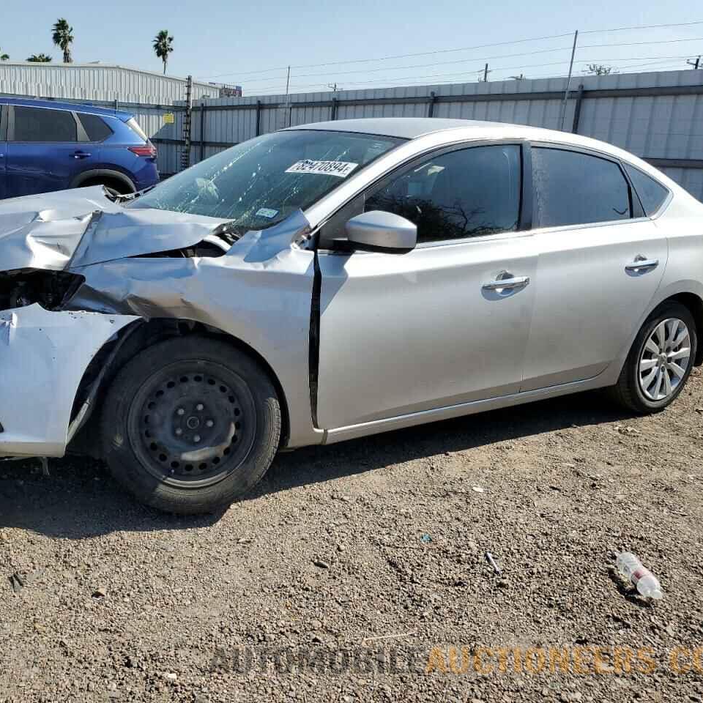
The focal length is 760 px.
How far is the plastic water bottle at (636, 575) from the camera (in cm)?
308.6
